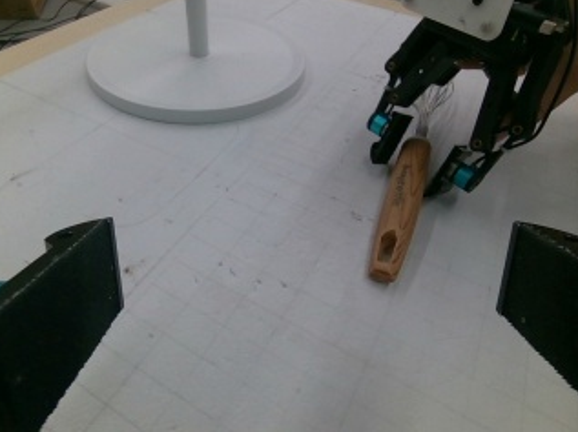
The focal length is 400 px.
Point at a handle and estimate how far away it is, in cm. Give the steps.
Pixel: (402, 201)
Endpoints: (384, 205), (417, 214)
Apparent span = √((417 − 384)² + (214 − 205)²) = 34 px
Physical span ≈ 2.1 cm
Depth = focal length × physical span ÷ apparent span = 400 × 2.1 ÷ 34 = 24.7 cm
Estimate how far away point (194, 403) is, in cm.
17.9
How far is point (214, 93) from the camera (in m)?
0.339
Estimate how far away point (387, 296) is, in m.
0.225
